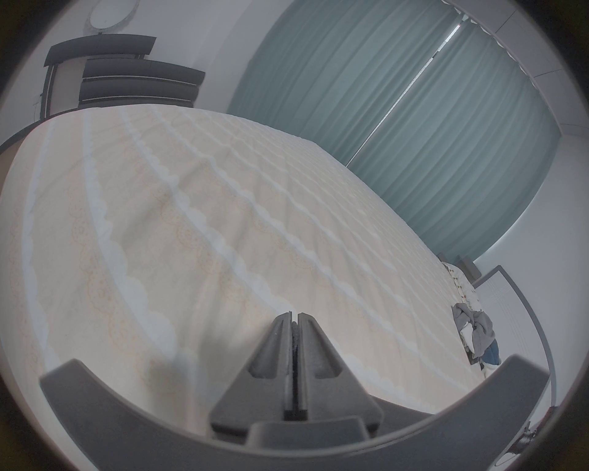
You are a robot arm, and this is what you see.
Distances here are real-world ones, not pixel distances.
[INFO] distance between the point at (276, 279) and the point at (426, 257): 35.0 inches
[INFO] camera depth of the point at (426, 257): 26.5 inches
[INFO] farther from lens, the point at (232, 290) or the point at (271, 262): the point at (271, 262)
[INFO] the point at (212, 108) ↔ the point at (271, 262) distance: 85.5 inches
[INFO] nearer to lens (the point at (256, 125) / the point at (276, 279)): the point at (276, 279)
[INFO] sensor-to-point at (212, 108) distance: 55.6 inches
